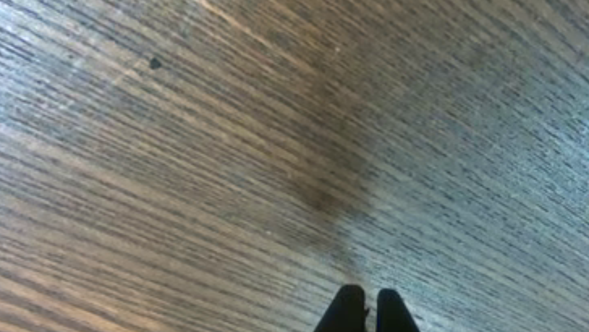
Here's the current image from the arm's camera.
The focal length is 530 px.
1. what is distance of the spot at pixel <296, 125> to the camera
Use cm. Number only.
9.3
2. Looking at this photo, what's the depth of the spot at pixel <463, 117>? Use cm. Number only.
9.3
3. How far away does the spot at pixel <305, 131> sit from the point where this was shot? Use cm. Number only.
9.4
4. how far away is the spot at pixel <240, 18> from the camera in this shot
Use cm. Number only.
8.3
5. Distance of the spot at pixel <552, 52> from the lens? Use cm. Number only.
8.7
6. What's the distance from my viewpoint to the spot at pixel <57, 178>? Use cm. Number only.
9.8
